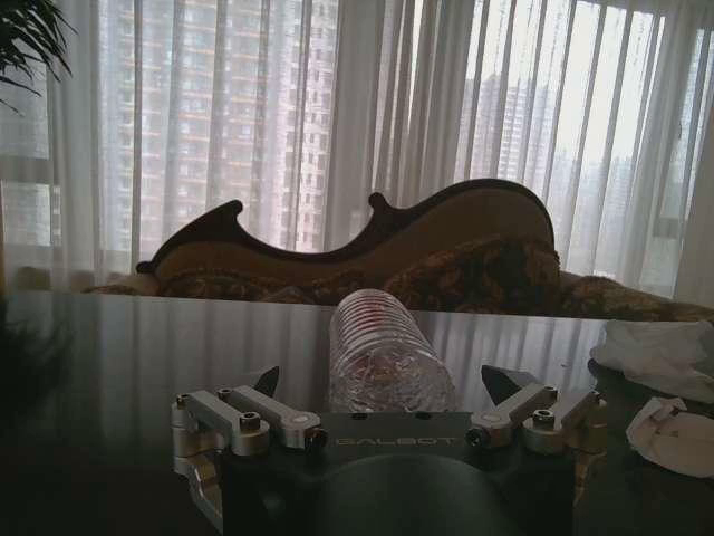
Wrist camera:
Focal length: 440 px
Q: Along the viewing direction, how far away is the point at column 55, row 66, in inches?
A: 78.9 inches from the camera.
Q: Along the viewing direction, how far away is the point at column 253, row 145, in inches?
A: 86.9 inches from the camera.
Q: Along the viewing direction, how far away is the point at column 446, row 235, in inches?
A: 70.0 inches from the camera.
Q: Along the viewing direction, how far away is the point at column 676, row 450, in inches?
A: 9.5 inches from the camera.
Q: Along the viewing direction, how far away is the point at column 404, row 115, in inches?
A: 91.6 inches from the camera.
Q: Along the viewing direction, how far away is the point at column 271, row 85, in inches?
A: 85.7 inches from the camera.
